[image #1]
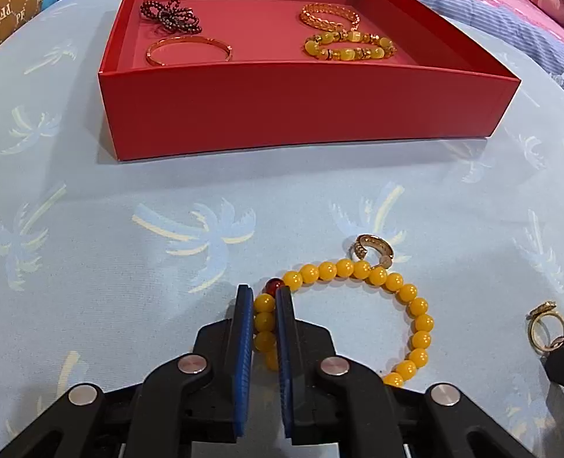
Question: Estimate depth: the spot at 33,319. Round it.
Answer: Along the camera's viewing axis, the spot at 33,319 is 11 cm out.

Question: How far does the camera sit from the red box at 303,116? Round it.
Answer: By my estimate, the red box at 303,116 is 16 cm from the camera.

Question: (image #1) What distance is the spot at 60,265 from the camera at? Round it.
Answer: The depth of the spot at 60,265 is 12 cm.

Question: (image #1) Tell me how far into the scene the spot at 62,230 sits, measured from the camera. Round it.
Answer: By my estimate, the spot at 62,230 is 13 cm from the camera.

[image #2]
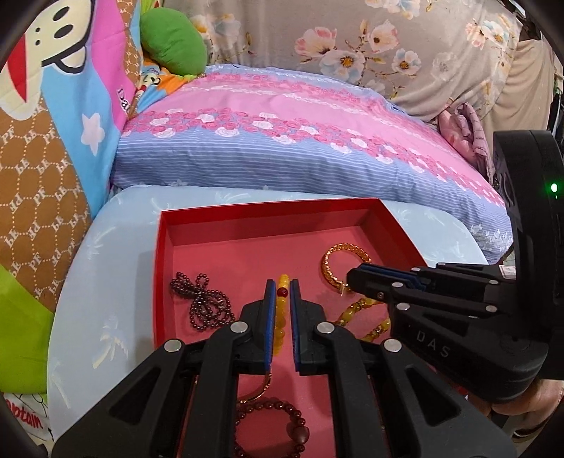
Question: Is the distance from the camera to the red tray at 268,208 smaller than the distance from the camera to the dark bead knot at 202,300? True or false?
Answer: False

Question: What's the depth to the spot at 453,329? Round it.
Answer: From the viewpoint of this photo, the spot at 453,329 is 7 cm away.

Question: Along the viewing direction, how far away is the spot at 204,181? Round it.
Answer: The range from the camera to the spot at 204,181 is 32 cm.

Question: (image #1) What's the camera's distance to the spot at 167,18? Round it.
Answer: The spot at 167,18 is at a depth of 25 cm.

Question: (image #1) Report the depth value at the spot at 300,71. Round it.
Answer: The photo places the spot at 300,71 at a depth of 14 cm.

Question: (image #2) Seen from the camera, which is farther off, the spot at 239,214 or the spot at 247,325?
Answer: Between the spot at 239,214 and the spot at 247,325, the greater distance from the camera belongs to the spot at 239,214.

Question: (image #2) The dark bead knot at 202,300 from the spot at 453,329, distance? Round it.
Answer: The segment joining the dark bead knot at 202,300 and the spot at 453,329 has a length of 18 cm.

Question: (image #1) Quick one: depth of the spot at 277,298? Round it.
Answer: The spot at 277,298 lies at roughly 11 cm from the camera.

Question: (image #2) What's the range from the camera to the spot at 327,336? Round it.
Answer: Seen from the camera, the spot at 327,336 lies at a depth of 7 cm.

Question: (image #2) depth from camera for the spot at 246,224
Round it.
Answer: Along the camera's viewing axis, the spot at 246,224 is 21 cm out.

